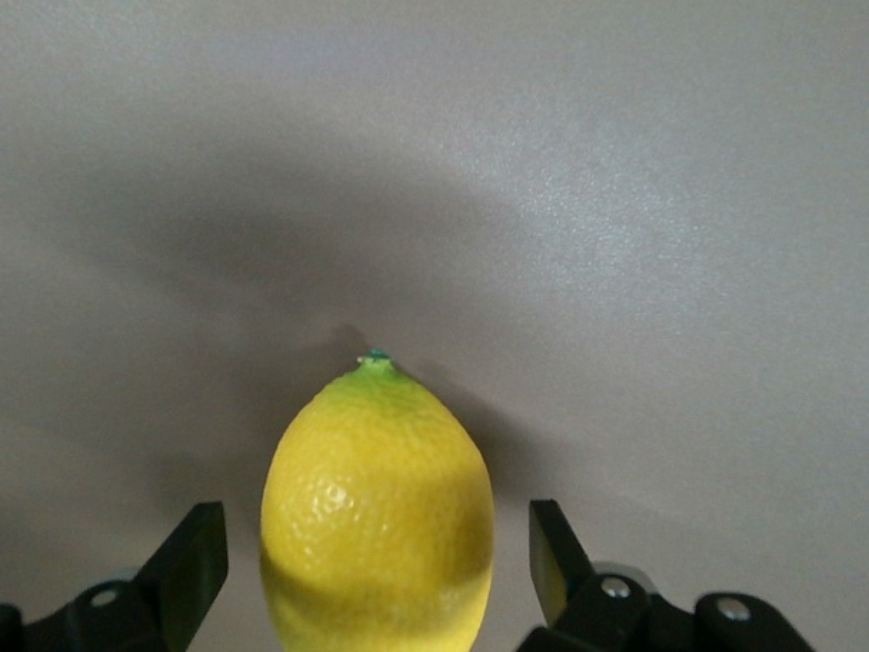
Are the gripper fingertips closer than 0.7 in to the lemon located at (379, 516)?
(1) No
(2) Yes
1
